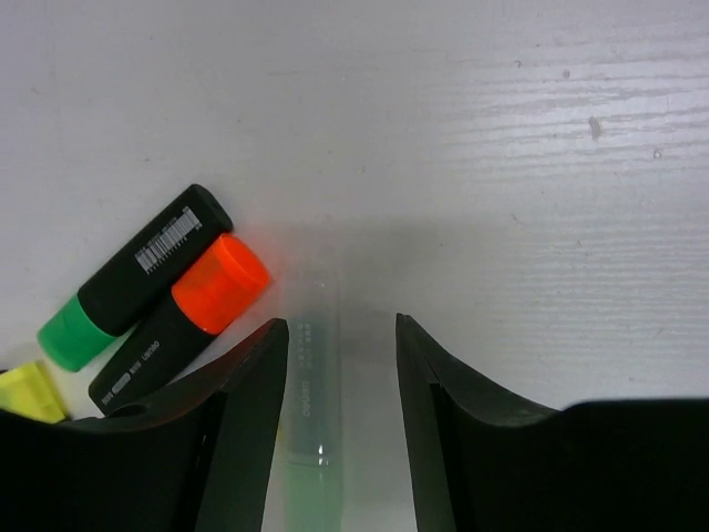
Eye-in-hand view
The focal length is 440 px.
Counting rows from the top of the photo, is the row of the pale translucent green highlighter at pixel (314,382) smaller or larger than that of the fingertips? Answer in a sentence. The row number is larger for the pale translucent green highlighter at pixel (314,382).
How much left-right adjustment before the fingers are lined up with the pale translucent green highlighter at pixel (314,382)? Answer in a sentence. The off-center distance of the pale translucent green highlighter at pixel (314,382) from the gripper centerline is 0.012 metres to the left.
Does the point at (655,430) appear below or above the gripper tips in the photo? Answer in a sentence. In the photo, the point at (655,430) is below the gripper tips.
